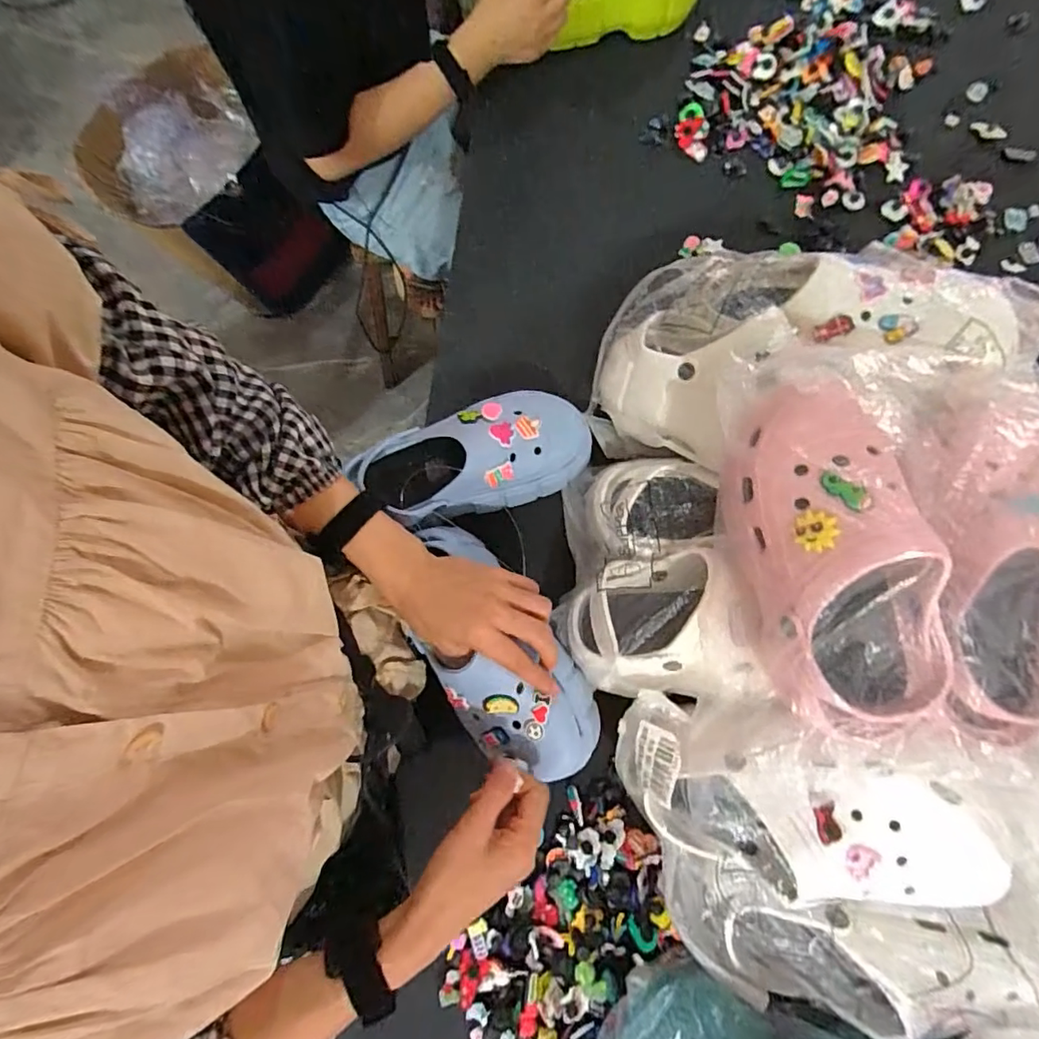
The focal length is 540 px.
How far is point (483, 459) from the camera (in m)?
0.49
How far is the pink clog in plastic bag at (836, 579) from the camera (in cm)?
37.6
